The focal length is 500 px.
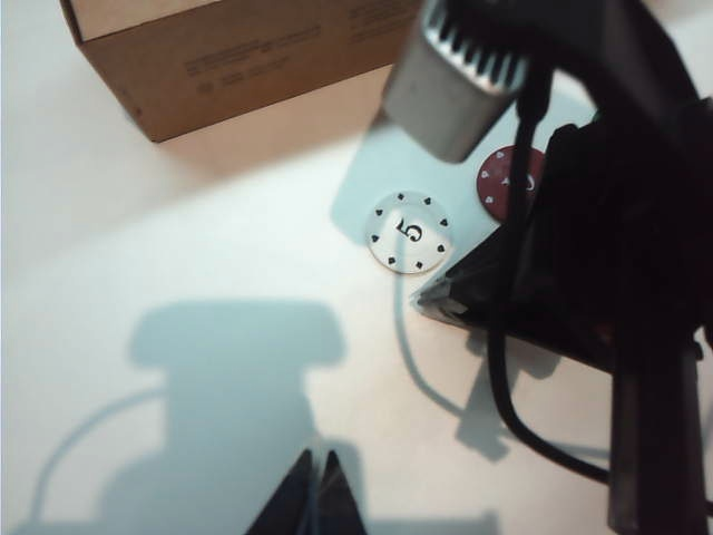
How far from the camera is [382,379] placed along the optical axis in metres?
0.216

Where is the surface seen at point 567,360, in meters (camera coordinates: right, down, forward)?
(0.088, 0.040, 0.221)

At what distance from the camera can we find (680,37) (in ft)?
0.842

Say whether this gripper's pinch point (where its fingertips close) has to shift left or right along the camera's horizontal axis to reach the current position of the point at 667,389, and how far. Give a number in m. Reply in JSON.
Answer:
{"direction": "right", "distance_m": 0.076}

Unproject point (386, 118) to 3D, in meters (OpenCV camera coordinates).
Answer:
(0.010, -0.071, 0.241)

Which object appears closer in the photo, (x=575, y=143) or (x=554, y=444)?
(x=575, y=143)

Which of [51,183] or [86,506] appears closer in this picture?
[86,506]

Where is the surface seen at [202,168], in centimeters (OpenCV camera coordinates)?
(-7.5, -4.6, 23.2)

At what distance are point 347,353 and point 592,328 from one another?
11.1 centimetres

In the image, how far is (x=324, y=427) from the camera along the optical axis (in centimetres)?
21.1

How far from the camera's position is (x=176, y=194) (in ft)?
0.751

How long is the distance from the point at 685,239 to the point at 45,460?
0.774 feet

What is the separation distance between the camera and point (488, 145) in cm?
24.0

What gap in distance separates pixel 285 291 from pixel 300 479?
14.0 cm

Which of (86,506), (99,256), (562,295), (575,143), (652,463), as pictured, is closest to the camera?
(652,463)

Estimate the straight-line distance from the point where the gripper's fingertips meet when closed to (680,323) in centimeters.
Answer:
9.0

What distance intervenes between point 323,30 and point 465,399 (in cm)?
16.5

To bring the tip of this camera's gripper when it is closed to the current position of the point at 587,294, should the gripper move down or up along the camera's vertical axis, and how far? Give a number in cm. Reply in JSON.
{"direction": "up", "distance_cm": 3.1}

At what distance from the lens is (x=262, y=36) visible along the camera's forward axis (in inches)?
7.89

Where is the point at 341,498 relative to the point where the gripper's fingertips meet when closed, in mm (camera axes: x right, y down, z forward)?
(5, -1, -13)

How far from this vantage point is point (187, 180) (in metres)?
0.231

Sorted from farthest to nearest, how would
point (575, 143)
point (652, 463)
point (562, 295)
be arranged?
1. point (575, 143)
2. point (562, 295)
3. point (652, 463)

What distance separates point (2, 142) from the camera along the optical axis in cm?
23.0

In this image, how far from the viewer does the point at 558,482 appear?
0.210 metres

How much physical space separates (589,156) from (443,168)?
96mm

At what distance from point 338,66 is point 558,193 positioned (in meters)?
0.132

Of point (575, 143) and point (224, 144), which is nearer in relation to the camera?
point (575, 143)
